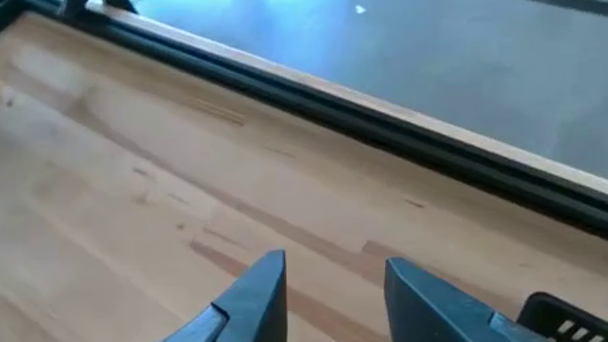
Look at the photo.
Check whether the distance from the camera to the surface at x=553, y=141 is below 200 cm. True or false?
True.

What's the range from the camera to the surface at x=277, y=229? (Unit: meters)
0.322 m.

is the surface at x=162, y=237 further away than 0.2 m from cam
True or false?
True.

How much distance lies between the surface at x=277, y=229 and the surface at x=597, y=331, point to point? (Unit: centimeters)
20.2 cm.

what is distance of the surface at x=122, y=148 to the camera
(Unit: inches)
15.6 in.

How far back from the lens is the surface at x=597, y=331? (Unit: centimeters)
20.5 cm.

